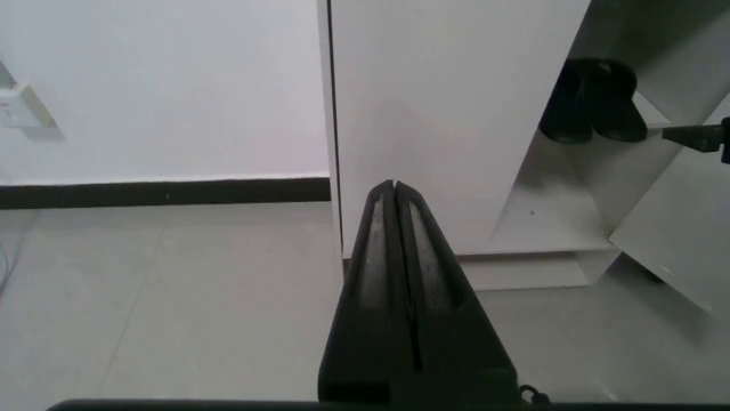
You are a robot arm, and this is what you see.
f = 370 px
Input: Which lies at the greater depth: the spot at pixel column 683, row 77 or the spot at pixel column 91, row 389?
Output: The spot at pixel column 91, row 389
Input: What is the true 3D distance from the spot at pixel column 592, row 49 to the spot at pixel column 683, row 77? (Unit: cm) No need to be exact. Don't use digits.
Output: Thirteen centimetres
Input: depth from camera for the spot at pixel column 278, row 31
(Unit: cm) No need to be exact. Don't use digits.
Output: Forty-five centimetres
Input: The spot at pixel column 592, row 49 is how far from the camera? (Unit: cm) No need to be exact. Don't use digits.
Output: Forty-eight centimetres
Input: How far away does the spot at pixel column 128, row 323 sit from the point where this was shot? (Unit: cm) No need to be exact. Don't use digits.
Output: Fifty centimetres
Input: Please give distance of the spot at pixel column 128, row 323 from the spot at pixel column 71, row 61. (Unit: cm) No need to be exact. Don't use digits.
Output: Thirty-five centimetres
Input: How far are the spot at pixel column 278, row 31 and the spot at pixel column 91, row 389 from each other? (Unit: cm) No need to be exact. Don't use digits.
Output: Forty-nine centimetres
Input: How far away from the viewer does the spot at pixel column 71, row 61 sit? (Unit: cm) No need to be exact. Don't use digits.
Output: Forty-six centimetres
